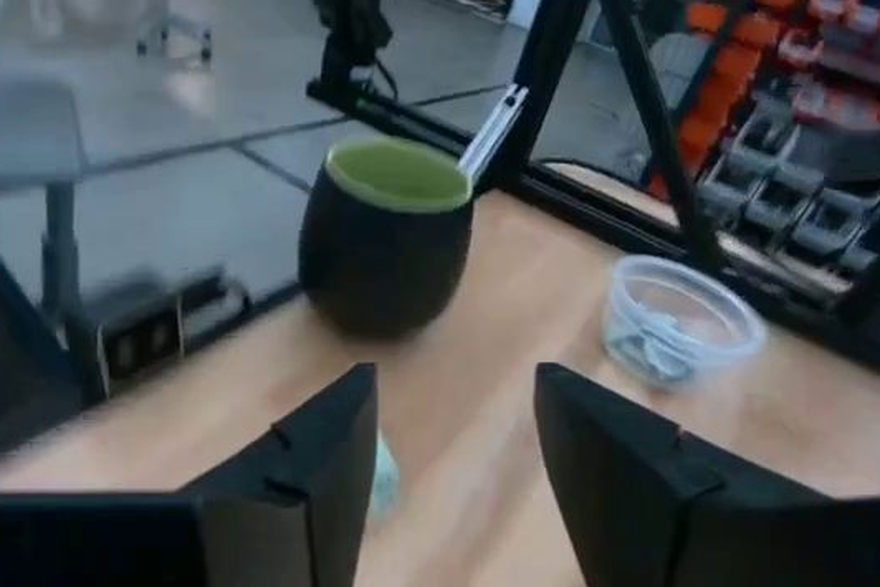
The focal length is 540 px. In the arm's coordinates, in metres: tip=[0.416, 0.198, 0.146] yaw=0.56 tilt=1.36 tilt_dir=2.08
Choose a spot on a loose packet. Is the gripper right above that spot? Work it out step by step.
Loose packet: at (657, 346)
Spot straight below the gripper: below the picture
Gap right in the picture ≈ 0.194 m
Gap up in the picture ≈ 0.205 m
Picture right, in the arm's axes = (cos(yaw), sin(yaw)) = (cos(0.56), sin(0.56)) = (0.847, 0.531)
Picture up, in the arm's axes = (-sin(yaw), cos(yaw)) = (-0.531, 0.847)
Move = gap right · picture right + gap up · picture up = 0.194 · (0.847, 0.531) + 0.205 · (-0.531, 0.847) = (0.055, 0.277) m
New position = tip + move = (0.416, 0.198) + (0.055, 0.277) = (0.471, 0.475) m
Distance to move = √(0.055² + 0.277²) = 0.282 m
Lined up (within 0.02 m)? 0.282 ≥ 0.02, so no
